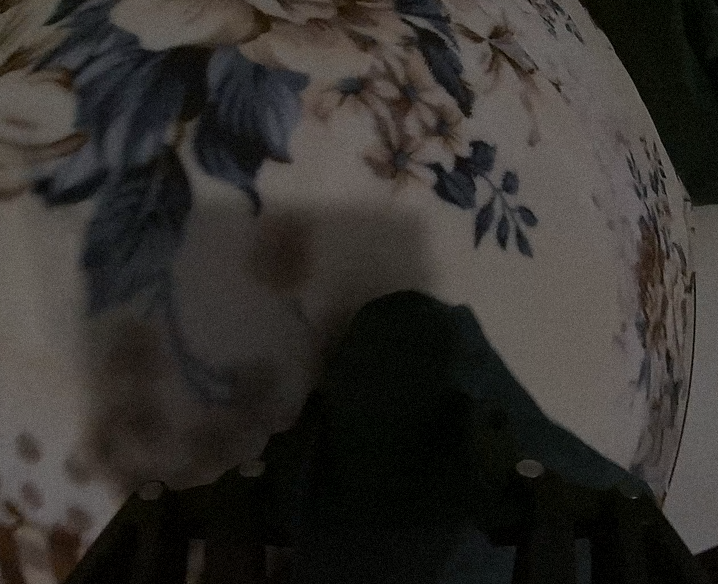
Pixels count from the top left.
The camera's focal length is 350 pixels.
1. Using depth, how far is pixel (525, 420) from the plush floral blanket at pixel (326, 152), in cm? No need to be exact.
13
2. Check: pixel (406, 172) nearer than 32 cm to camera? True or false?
True
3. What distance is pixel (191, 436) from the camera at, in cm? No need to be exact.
9
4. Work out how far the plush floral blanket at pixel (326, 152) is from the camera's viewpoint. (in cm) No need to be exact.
12
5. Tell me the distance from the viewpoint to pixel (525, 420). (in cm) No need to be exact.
13
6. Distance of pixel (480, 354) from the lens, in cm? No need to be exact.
13
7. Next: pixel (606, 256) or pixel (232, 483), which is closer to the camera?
pixel (232, 483)
